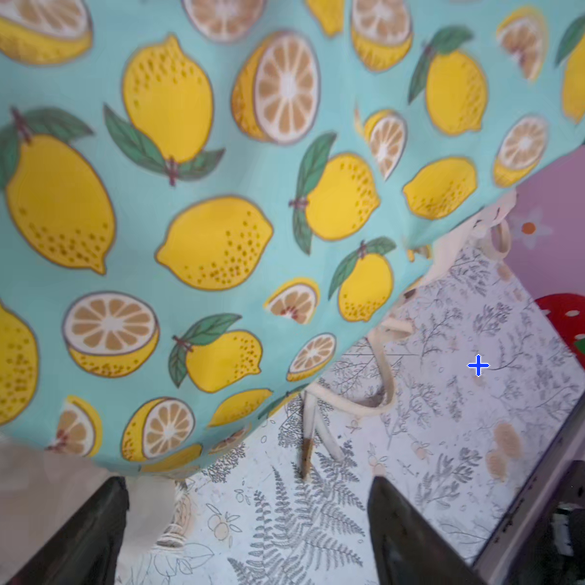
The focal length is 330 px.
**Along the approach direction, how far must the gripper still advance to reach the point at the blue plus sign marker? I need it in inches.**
10.1

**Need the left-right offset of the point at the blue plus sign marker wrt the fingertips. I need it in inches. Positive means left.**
-10.7

